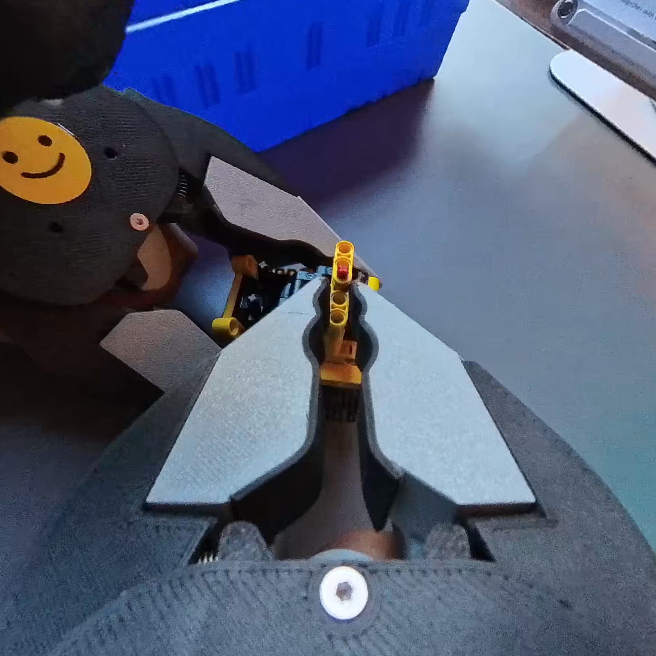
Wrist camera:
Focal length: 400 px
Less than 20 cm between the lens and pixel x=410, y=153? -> No.
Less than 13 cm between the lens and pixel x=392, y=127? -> No.
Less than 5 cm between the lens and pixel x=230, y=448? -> No.
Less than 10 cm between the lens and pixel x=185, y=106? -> No.
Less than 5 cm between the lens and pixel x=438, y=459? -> No.
